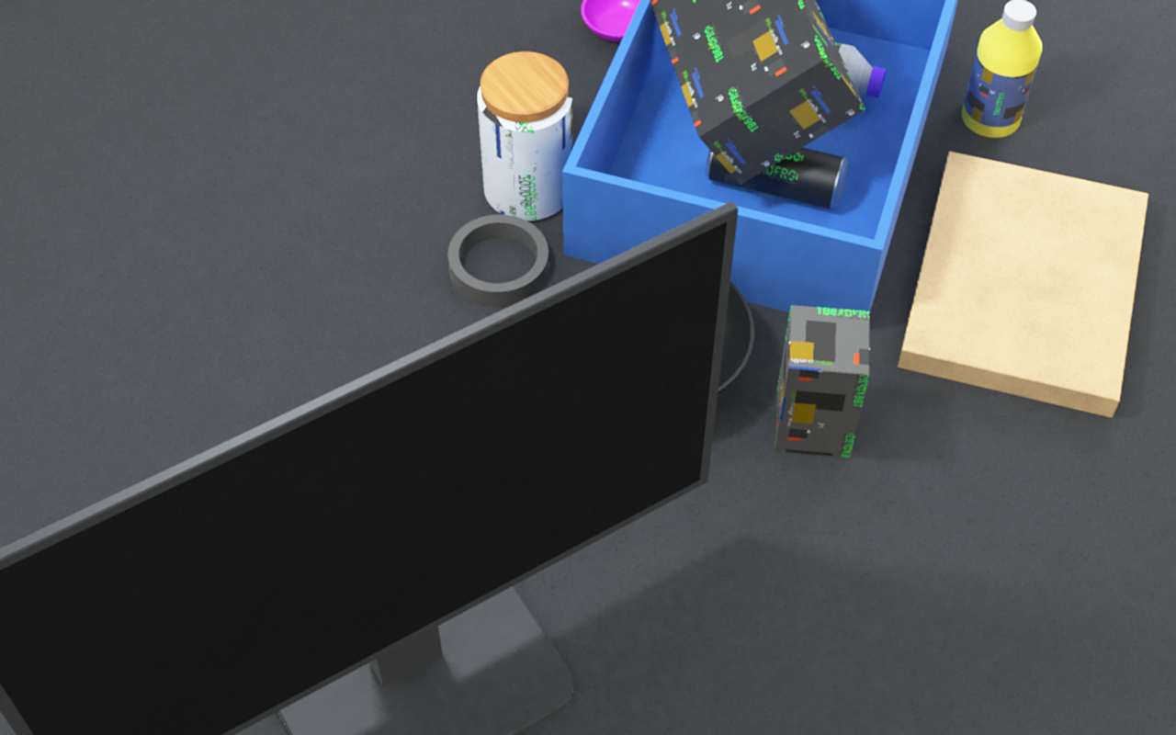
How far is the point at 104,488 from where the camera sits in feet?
4.905

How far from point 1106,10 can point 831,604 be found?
817 millimetres

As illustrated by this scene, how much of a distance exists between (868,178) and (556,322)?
69.4cm

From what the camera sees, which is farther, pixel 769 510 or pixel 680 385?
pixel 769 510

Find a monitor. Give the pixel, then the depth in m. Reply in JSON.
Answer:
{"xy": [382, 526], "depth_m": 1.172}

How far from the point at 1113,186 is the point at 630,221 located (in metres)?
0.488

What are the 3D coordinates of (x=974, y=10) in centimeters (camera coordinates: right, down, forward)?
(42.5, -39.2, 185.7)

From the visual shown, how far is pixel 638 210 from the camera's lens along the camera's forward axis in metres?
1.564

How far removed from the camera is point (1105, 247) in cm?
162.2

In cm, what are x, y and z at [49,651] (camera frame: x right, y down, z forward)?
(-33.8, 17.9, 106.1)

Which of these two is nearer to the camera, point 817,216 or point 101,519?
point 101,519

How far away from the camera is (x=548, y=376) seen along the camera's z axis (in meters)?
1.147

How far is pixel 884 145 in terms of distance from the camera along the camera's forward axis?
5.689 ft

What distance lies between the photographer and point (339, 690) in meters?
1.371

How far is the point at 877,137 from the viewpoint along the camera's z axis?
5.711 ft

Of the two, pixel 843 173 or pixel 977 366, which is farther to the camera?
pixel 843 173

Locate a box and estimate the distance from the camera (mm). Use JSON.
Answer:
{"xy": [1027, 284], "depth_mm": 1596}

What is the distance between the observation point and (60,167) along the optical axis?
1.719 meters

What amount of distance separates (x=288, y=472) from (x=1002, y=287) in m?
0.799
